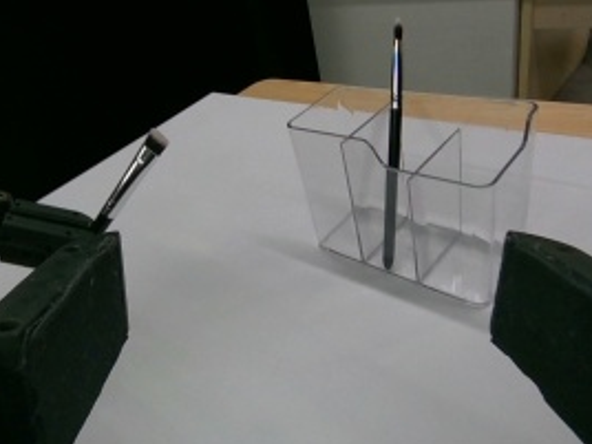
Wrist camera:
How far is the thin makeup brush at (x=133, y=177) from the point at (x=206, y=270)? [millimeters] Number only.
=> 158
Where along the depth axis is the thin makeup brush at (x=133, y=177), counting from the camera? [millimeters] Number only.
=> 220
What is the distance between the point at (x=233, y=255) and the point at (x=495, y=38), measured point to point? [millimeters] Number only.
=> 1329
The point at (x=409, y=286) — depth? [millimeters] Number only.
=> 309
